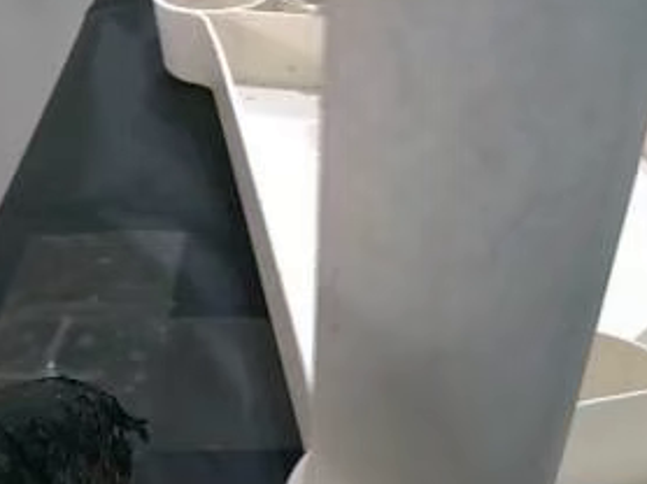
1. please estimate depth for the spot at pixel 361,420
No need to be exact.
About 12 centimeters
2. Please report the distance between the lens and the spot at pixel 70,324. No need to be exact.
About 30 centimeters
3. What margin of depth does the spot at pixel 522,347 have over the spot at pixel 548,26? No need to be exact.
About 2 centimeters
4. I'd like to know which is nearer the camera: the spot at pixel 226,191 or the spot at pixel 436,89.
The spot at pixel 436,89
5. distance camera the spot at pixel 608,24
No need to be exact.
About 9 centimeters
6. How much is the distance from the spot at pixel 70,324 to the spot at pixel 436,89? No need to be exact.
About 23 centimeters
